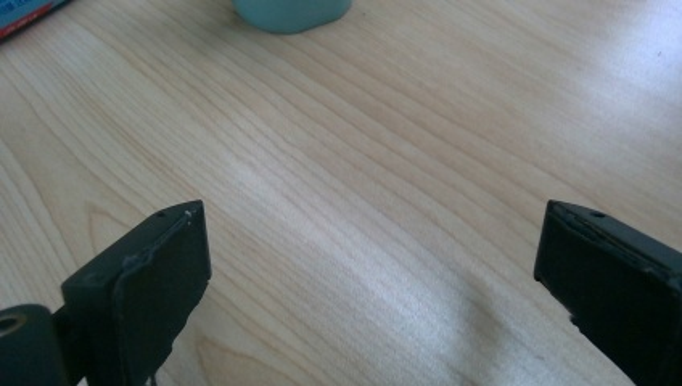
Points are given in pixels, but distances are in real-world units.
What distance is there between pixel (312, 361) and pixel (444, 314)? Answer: 4.6 cm
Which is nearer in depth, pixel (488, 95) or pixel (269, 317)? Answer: Pixel (269, 317)
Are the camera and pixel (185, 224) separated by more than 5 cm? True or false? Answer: True
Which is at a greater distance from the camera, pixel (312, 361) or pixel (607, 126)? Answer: Pixel (607, 126)
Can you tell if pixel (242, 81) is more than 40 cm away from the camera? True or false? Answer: False
